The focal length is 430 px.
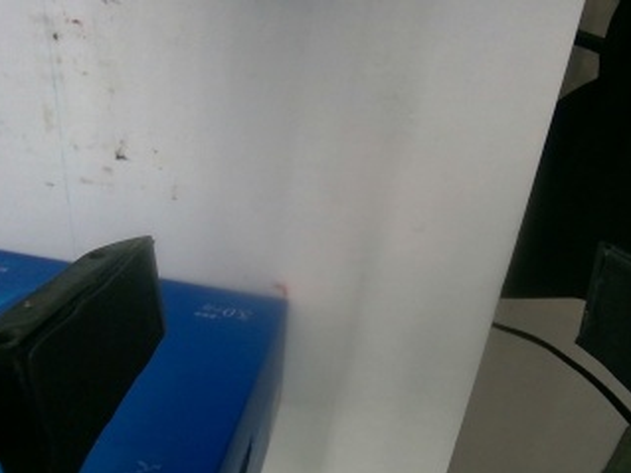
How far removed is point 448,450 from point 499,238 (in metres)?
0.179

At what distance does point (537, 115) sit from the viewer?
238mm

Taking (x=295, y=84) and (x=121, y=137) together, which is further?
(x=121, y=137)

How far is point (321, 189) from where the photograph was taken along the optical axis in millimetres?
270

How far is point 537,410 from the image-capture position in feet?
3.612

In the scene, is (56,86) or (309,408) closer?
(56,86)

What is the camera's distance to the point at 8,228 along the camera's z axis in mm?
312

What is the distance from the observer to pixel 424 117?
24.7 cm

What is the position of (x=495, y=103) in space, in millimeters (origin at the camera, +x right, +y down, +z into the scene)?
(102, -75, 239)

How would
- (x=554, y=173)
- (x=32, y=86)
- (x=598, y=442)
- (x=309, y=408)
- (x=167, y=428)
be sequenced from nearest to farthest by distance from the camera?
(x=167, y=428) → (x=32, y=86) → (x=309, y=408) → (x=554, y=173) → (x=598, y=442)

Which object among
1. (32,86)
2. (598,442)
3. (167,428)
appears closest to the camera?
(167,428)

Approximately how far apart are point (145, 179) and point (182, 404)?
15.0cm

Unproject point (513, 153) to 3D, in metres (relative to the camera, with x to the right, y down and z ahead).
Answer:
(0.116, -0.049, 0.247)

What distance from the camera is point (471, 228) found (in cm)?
26.6

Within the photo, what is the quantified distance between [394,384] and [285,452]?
4.47 inches

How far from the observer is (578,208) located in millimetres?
368

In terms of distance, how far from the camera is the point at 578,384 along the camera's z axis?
1063 mm

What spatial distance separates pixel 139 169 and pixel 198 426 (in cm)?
16.9

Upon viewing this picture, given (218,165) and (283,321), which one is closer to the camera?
(218,165)

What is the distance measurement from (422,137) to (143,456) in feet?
0.697

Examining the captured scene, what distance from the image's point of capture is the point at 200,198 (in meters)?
0.283

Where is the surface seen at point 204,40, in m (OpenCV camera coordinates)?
(-0.064, -0.113, 0.249)

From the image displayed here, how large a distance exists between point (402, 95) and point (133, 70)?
0.527 ft
